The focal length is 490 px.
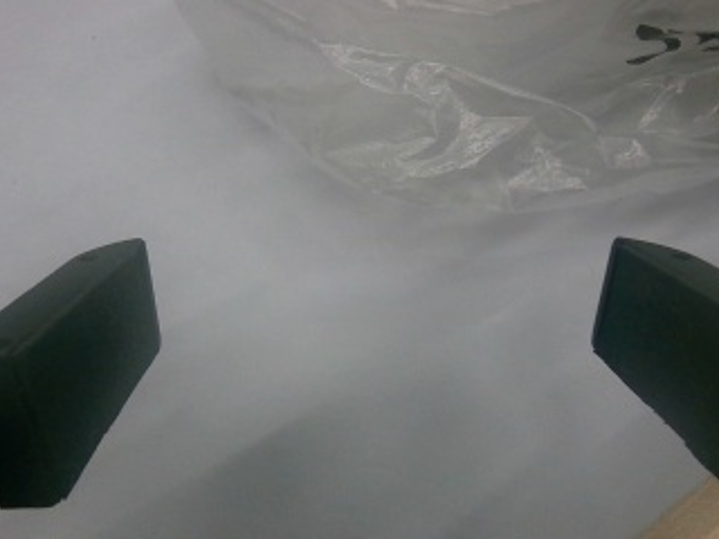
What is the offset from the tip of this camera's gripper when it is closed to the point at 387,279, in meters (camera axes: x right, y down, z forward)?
(0.002, 0.001, 0.034)

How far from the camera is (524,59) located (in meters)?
0.147

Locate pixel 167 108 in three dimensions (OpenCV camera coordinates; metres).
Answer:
(-0.081, -0.068, 0.203)

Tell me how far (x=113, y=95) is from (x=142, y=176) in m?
0.061

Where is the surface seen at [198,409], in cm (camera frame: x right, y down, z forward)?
(-4.0, 3.5, 12.1)

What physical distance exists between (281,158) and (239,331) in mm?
75

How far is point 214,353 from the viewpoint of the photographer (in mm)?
130

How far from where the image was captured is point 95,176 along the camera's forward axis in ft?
0.577

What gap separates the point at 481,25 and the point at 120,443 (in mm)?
149

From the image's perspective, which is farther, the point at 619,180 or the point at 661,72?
the point at 661,72

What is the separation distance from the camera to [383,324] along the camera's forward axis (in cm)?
13.7

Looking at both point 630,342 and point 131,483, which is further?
point 131,483

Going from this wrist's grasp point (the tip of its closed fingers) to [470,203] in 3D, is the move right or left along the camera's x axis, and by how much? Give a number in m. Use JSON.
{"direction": "right", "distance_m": 0.022}

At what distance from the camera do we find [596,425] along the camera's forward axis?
0.392 feet

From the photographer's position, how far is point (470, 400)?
0.123m

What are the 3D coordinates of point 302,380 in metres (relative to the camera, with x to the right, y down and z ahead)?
(-0.015, 0.029, 0.126)

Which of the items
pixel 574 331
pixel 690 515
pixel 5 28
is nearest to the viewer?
pixel 690 515

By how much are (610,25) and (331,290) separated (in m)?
0.108

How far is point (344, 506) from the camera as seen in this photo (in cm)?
10.8

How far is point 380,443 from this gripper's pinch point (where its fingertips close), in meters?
0.040

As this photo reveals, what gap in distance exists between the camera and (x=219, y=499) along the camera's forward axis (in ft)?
0.354

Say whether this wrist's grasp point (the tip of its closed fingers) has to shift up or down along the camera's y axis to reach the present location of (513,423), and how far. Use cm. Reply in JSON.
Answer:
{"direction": "down", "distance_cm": 3.5}

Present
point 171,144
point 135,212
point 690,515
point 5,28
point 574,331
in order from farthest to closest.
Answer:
point 5,28, point 171,144, point 135,212, point 574,331, point 690,515

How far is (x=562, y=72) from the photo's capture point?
0.514 feet

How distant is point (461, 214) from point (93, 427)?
0.408ft

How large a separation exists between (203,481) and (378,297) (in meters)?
0.066

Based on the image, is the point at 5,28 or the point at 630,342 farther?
the point at 5,28
